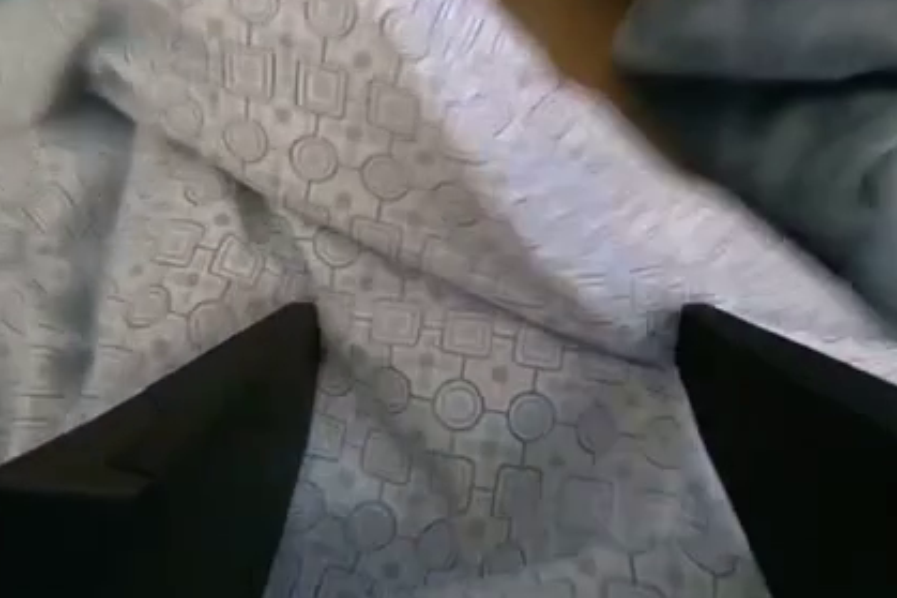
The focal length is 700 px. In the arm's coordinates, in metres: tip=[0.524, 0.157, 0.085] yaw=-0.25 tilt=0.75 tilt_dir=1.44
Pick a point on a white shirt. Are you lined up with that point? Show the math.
White shirt: at (397, 153)
Spot straight below the gripper: (509, 339)
Error right in the picture ≈ -0.017 m
Error up in the picture ≈ 0.028 m
Picture right, in the arm's axes = (cos(yaw), sin(yaw)) = (cos(-0.25), sin(-0.25)) = (0.969, -0.247)
Picture up, in the arm's axes = (-sin(yaw), cos(yaw)) = (0.247, 0.969)
Move = error right × picture right + error up × picture up = -0.017 × (0.969, -0.247) + 0.028 × (0.247, 0.969) = (-0.010, 0.031) m
Goal = tip + move = (0.524, 0.157) + (-0.010, 0.031) = (0.514, 0.188) m
Length of the move = √((-0.010)² + 0.031²) = 0.033 m
Lined up (within 0.02 m)? 0.033 ≥ 0.02, so no
